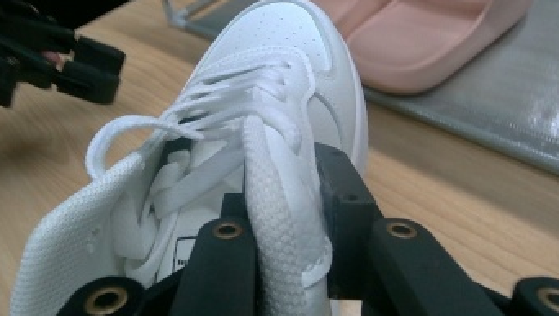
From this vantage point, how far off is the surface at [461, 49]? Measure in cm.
29.0 centimeters.

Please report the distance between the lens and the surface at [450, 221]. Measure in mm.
222 millimeters.

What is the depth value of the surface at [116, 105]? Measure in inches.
13.2 inches.

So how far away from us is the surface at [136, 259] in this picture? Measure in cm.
10.6 centimeters.

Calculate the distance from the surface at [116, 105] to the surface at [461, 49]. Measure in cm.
30.9 centimeters.

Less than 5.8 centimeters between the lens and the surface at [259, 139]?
No.

